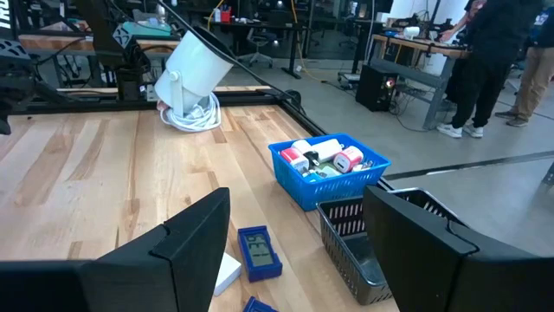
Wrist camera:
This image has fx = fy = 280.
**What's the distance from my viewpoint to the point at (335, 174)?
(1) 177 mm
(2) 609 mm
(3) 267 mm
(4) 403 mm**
4

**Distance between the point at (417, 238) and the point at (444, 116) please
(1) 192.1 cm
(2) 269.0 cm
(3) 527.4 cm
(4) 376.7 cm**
4

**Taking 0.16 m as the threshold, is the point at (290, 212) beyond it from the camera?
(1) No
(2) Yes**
2

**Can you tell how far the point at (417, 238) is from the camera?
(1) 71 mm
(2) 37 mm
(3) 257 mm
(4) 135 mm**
1

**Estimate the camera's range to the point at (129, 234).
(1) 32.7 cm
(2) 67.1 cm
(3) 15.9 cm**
1

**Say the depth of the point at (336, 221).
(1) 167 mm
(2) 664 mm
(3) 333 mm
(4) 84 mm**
3

